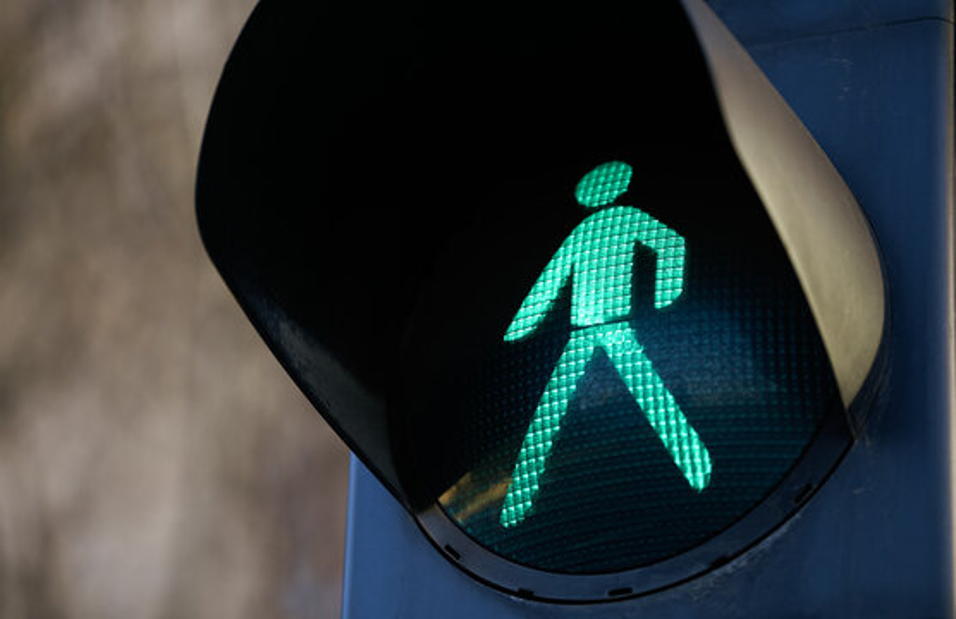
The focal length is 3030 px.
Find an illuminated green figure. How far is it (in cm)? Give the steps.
Position in the image: (604, 330)
Endpoints: (521, 520), (621, 165)
Size in pixels = √((621 - 521)² + (520 - 165)²) = 369 px
Real size ≈ 16.5 cm
Depth = focal length × real size / size in pixels = 3030 × 16.5 / 369 = 135.5 cm
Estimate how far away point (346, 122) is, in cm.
141.1
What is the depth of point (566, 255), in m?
1.393
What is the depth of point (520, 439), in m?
1.365
